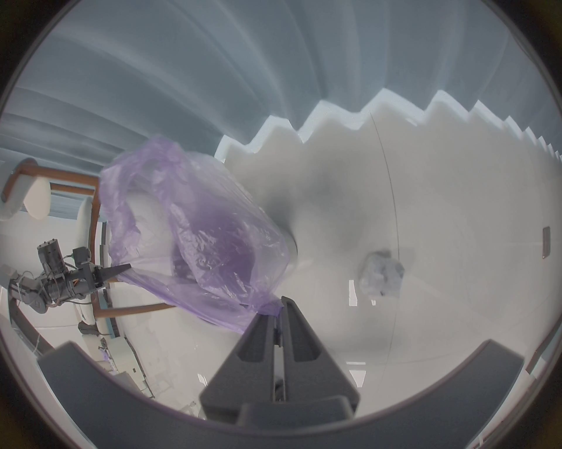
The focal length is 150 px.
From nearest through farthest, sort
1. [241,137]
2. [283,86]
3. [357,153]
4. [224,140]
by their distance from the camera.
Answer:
1. [283,86]
2. [357,153]
3. [241,137]
4. [224,140]

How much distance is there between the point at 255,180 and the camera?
48.4cm

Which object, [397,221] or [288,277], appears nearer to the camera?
[397,221]

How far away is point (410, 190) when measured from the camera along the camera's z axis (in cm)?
29.8

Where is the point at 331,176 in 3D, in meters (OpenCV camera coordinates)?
(0.141, -0.133, 0.394)

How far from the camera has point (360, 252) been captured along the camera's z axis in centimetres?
34.0

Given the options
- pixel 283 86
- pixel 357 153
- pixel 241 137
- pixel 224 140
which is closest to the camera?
pixel 283 86

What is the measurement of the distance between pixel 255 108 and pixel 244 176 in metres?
0.230

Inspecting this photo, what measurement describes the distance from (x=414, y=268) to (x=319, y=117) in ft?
1.649

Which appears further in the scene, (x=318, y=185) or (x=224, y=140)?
(x=224, y=140)

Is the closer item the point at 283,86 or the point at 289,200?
the point at 283,86

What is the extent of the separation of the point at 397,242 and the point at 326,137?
346mm

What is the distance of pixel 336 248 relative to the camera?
36.9 centimetres

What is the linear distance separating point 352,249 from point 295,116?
393 millimetres

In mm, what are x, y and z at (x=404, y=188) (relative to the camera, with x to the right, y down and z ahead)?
(309, -89, 306)

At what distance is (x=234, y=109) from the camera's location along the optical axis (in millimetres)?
357

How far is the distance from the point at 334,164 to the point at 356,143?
0.306 ft

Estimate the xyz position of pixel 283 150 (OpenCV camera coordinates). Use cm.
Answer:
(1.1, -23.4, 45.0)

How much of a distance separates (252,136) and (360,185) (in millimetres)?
383

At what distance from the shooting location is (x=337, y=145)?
39.0 cm

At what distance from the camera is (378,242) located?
0.324m

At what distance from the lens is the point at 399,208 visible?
308 millimetres

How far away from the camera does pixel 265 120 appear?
459 mm
